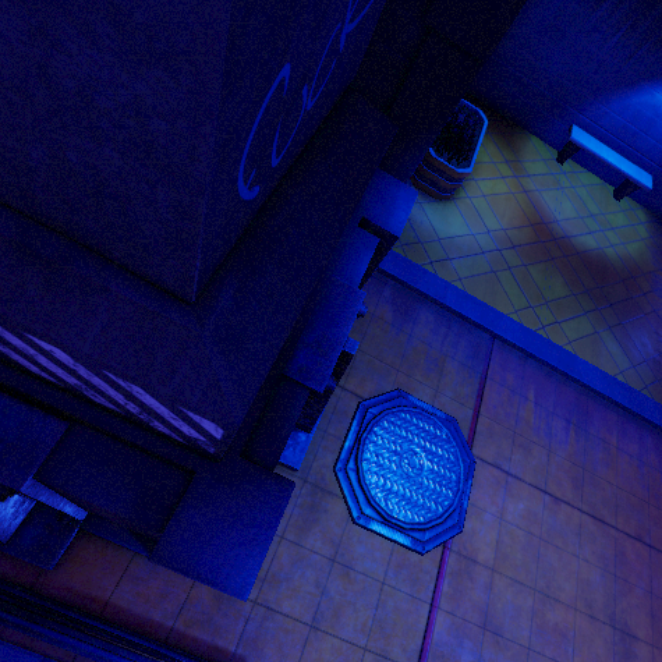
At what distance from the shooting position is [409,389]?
22.4ft

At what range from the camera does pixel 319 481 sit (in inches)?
229

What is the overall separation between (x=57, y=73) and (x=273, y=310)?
1.36 meters

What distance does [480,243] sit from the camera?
8637 mm

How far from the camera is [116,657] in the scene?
3531 millimetres

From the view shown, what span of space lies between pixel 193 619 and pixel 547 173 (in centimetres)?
1117

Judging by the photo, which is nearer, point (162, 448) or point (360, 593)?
point (162, 448)

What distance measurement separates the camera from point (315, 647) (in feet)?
16.5

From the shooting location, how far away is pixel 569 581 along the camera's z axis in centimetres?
629

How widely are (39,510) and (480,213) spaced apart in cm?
853

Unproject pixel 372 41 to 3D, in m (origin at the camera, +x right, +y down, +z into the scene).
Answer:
(0.49, -3.28, 4.98)

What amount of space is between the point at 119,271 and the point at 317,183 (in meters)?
1.24

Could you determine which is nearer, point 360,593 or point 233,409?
point 233,409

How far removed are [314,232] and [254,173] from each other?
95 cm

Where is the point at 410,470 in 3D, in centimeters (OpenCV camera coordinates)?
(112, 193, 615)

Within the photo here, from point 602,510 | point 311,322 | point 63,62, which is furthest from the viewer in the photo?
point 602,510

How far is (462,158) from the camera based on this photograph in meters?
8.43

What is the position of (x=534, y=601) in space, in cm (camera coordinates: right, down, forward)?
(282, 372, 601)

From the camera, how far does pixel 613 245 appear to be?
10128 millimetres

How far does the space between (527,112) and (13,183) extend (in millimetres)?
11916

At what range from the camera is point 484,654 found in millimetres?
5531

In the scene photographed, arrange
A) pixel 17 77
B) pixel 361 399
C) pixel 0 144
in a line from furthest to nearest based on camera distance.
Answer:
pixel 361 399, pixel 0 144, pixel 17 77

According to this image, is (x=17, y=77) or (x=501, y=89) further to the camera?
(x=501, y=89)
